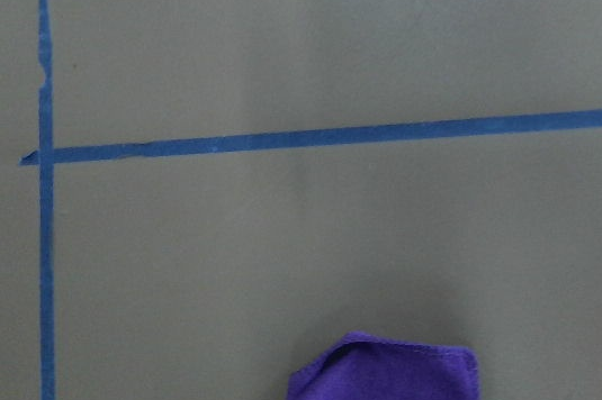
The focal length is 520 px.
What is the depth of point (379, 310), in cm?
30.2
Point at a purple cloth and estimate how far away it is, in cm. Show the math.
Pixel: (371, 385)
Edge pixels: (289, 383), (477, 383)
Span in pixels = 477 − 289 = 188 px
Physical span ≈ 10.5 cm
Distance from the camera = focal length × physical span ÷ span in pixels = 520 × 10.5 ÷ 188 = 29.0 cm
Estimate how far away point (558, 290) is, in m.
0.289
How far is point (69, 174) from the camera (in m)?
0.332
